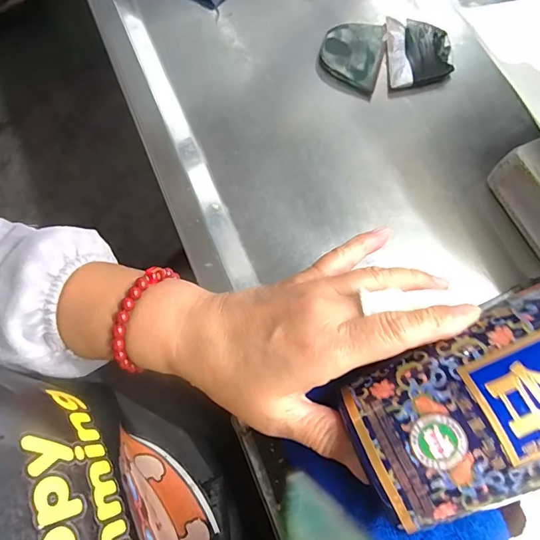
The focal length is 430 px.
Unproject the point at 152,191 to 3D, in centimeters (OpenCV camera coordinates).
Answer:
(-28.1, -18.8, 102.4)

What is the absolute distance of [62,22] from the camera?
1306mm

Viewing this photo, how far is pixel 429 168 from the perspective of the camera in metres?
0.387

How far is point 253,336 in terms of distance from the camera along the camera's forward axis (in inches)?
8.69

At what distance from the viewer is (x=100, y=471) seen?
0.678 ft

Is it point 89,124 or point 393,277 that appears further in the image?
point 89,124

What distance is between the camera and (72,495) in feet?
0.609

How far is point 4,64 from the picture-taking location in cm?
134.9

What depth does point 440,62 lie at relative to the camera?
0.407m

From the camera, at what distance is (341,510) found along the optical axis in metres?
0.184

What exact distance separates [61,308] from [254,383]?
0.411 ft

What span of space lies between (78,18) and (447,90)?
1312 millimetres

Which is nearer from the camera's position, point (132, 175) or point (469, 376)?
point (469, 376)

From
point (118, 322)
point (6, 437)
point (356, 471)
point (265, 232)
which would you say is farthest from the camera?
point (265, 232)

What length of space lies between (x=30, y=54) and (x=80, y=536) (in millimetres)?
1559

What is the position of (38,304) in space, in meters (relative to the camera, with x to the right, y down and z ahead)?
(-0.135, 0.020, 0.251)

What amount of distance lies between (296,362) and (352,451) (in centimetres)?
5.2

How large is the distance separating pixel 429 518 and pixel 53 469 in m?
0.166

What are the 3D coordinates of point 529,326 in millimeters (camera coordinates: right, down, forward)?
(119, 26, 196)

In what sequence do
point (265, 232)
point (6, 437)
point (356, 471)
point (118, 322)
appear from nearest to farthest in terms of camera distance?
point (6, 437)
point (356, 471)
point (118, 322)
point (265, 232)

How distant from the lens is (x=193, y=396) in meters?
0.398

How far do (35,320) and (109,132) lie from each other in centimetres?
97.7

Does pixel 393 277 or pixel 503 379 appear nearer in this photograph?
pixel 503 379
